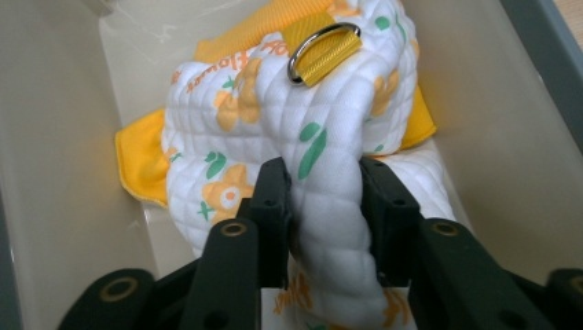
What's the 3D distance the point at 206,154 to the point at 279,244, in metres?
0.064

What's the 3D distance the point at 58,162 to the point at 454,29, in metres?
0.181

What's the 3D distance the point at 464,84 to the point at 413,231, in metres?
0.097

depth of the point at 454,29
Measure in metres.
0.130

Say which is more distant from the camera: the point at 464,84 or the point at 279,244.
point at 464,84

